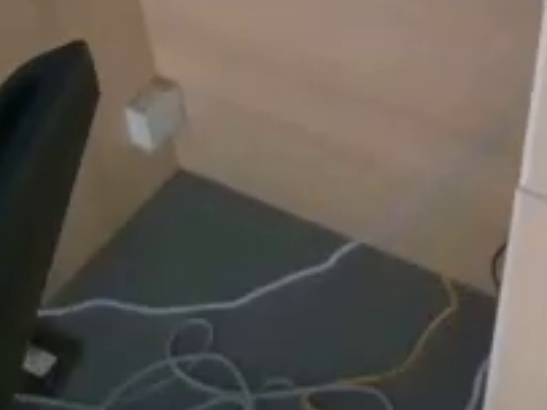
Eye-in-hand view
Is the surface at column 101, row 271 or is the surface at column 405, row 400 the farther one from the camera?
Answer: the surface at column 101, row 271
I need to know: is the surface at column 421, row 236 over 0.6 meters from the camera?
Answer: yes
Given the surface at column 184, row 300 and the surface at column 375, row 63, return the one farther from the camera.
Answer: the surface at column 184, row 300
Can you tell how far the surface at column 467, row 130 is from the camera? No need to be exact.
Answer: approx. 1.2 meters
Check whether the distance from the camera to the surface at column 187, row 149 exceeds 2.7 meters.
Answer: no
